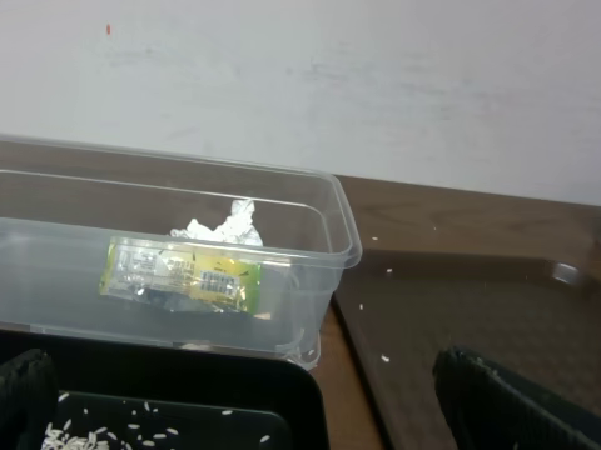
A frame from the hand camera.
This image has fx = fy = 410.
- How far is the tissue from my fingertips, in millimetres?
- ~271 mm.
